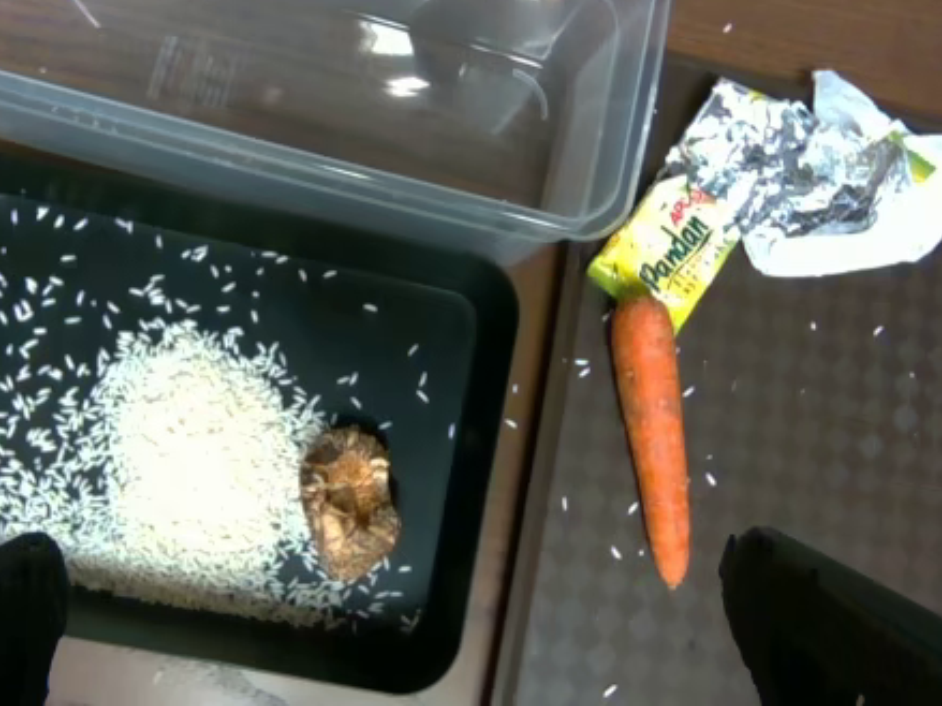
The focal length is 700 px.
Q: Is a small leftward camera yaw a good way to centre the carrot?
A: no
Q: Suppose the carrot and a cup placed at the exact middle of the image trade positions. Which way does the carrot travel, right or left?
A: left
